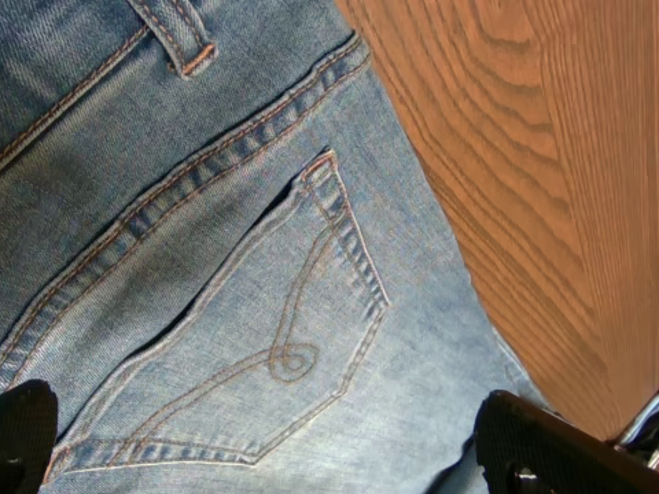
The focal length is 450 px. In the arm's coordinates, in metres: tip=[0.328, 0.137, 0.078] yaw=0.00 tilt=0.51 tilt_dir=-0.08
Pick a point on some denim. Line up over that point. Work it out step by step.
Denim: pixel (137, 224)
Going straight down, the gripper lands at: (148, 239)
Offset right in the image ≈ -0.003 m
Offset up in the image ≈ 0.007 m
Image right, in the arm's axes = (cos(yaw), sin(yaw)) = (cos(0.00), sin(0.00)) = (1.000, 0.000)
Image up, in the arm's axes = (-sin(yaw), cos(yaw)) = (0.000, 1.000)
Move = offset right · image right + offset up · image up = -0.003 · (1.000, 0.000) + 0.007 · (0.000, 1.000) = (-0.003, 0.007) m
Goal = tip + move = (0.328, 0.137) + (-0.003, 0.007) = (0.325, 0.144) m
Distance to move = √((-0.003)² + 0.007²) = 0.008 m
Already lined up (within 0.02 m)? 0.008 < 0.02, so yes
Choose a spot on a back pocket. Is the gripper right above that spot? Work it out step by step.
Back pocket: pixel (250, 365)
Going straight down, the gripper lands at: (148, 239)
Offset right in the image ≈ 0.037 m
Offset up in the image ≈ -0.072 m
Image right, in the arm's axes = (cos(yaw), sin(yaw)) = (cos(0.00), sin(0.00)) = (1.000, 0.000)
Image up, in the arm's axes = (-sin(yaw), cos(yaw)) = (0.000, 1.000)
Move = offset right · image right + offset up · image up = 0.037 · (1.000, 0.000) + (-0.072) · (0.000, 1.000) = (0.037, -0.072) m
Goal = tip + move = (0.328, 0.137) + (0.037, -0.072) = (0.365, 0.065) m
Distance to move = √(0.037² + (-0.072)²) = 0.081 m
Lined up (within 0.02 m)? 0.081 ≥ 0.02, so no
